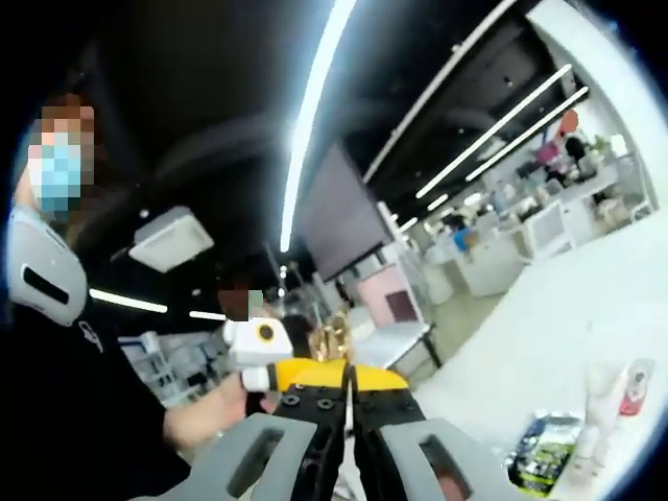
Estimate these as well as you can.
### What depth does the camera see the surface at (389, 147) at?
Approx. 313.2 centimetres.

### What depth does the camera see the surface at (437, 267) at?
Approx. 345.6 centimetres.

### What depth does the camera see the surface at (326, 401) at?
Approx. 6.9 centimetres.

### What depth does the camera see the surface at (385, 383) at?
Approx. 8.5 centimetres.

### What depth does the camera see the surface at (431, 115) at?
Approx. 265.1 centimetres.

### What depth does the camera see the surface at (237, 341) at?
Approx. 23.0 centimetres.

